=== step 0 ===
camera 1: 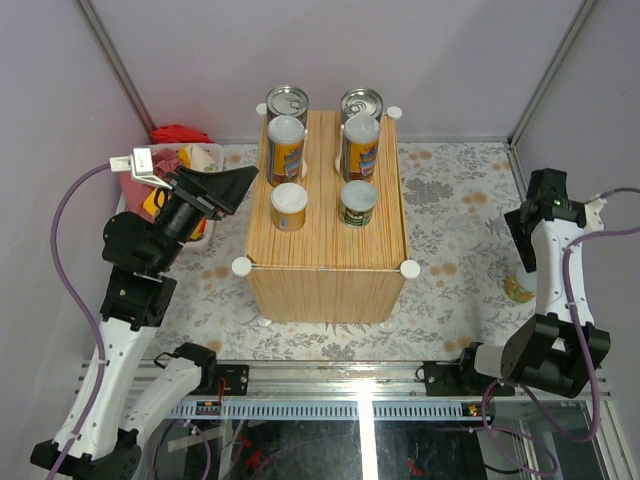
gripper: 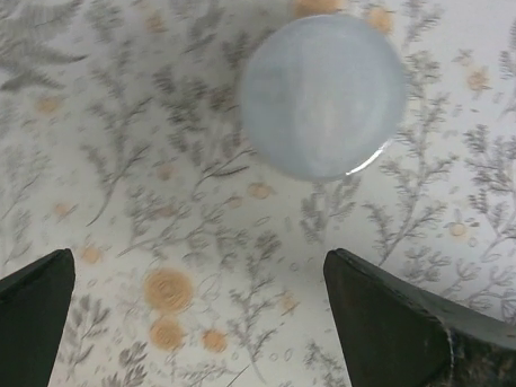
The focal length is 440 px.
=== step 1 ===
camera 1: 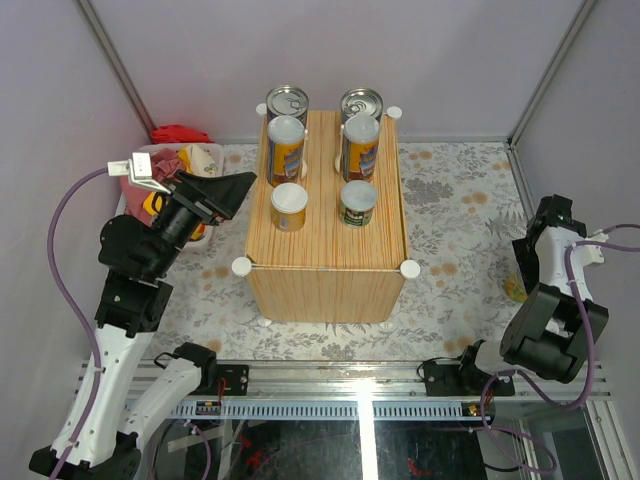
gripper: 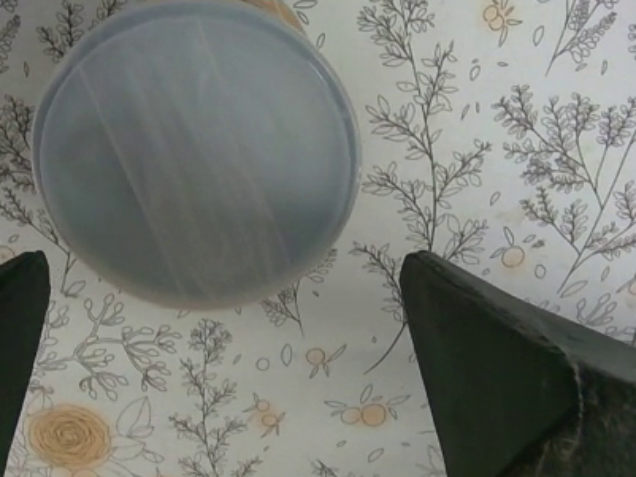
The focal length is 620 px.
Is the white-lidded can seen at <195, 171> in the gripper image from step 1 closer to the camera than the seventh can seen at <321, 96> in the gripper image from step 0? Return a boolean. true
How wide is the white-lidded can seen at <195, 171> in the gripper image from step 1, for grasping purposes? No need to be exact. 3 inches
